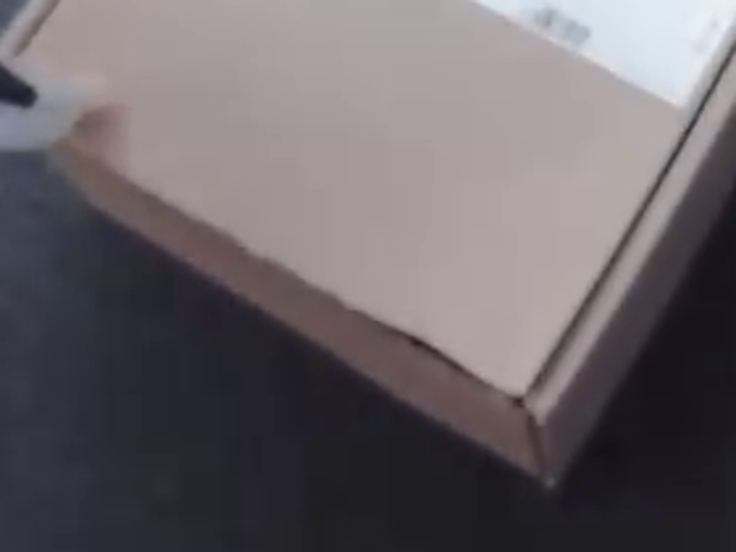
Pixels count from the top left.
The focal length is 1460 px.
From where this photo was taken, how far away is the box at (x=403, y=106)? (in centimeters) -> 34.1
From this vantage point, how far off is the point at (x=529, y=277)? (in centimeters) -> 32.3
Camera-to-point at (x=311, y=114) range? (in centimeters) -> 34.6
